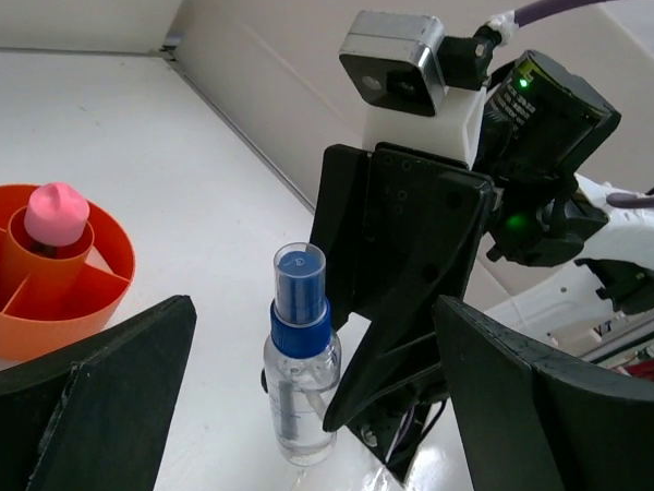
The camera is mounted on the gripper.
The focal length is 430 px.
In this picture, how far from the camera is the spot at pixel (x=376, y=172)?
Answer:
approximately 21.3 centimeters
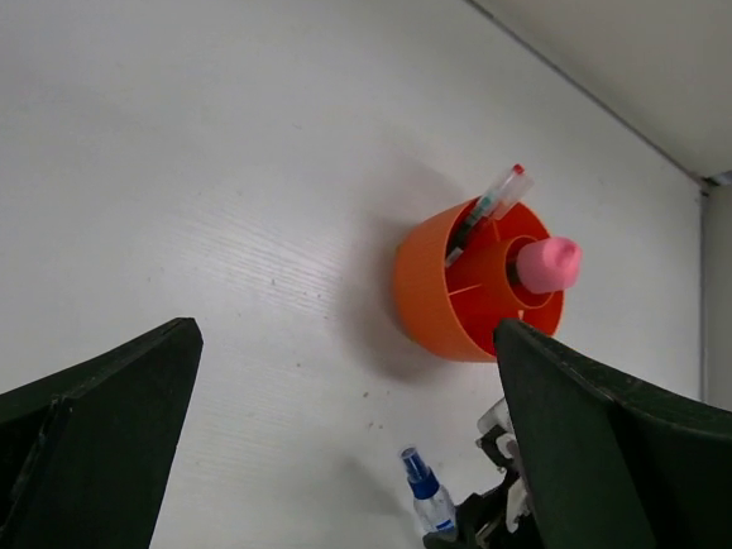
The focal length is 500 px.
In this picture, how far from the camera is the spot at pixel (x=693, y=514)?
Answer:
approximately 6.2 centimeters
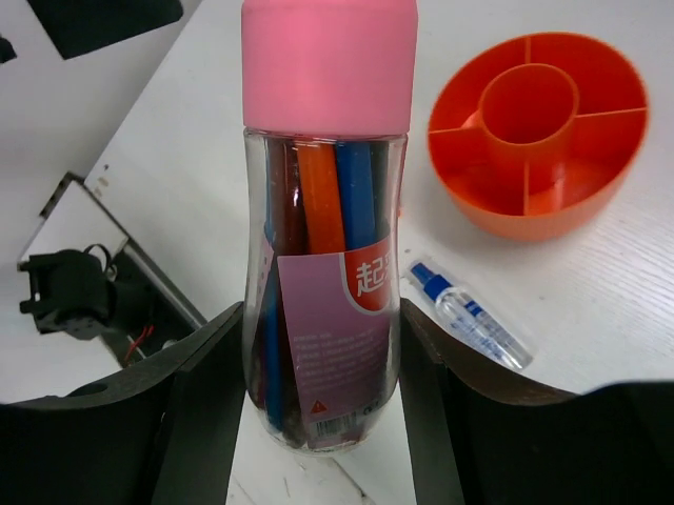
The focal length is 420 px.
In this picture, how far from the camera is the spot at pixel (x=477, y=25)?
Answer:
approximately 43.9 centimeters
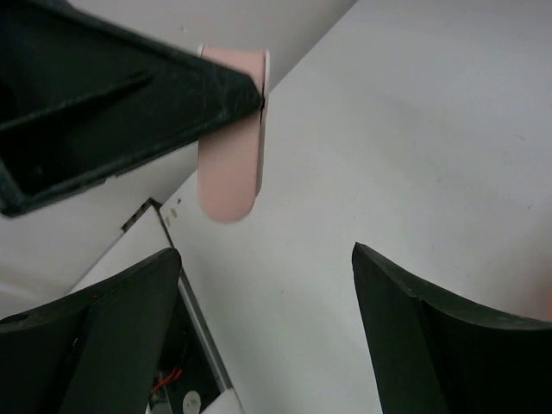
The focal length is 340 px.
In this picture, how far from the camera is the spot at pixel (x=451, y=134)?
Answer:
approximately 38.9 centimeters
